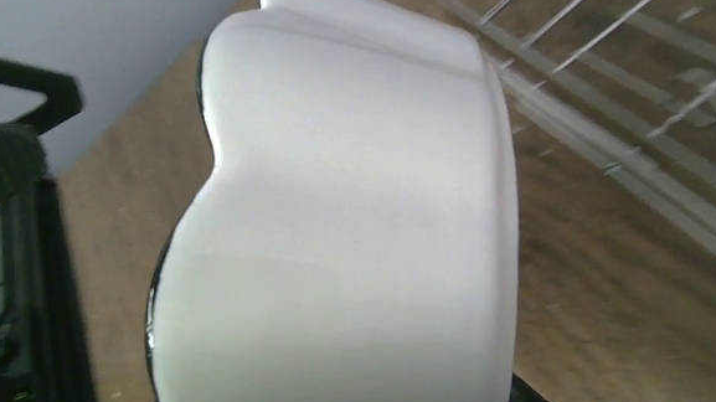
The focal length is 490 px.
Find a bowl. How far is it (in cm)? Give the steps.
Pixel: (344, 261)
Opposite edges: (173, 233), (518, 233)
Size in pixels = 518 − 173 = 345 px
Real size ≈ 4.8 cm
Depth = focal length × real size ÷ size in pixels = 490 × 4.8 ÷ 345 = 6.8 cm
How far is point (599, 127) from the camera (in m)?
0.257
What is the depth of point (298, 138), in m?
0.067
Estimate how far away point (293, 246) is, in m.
0.063
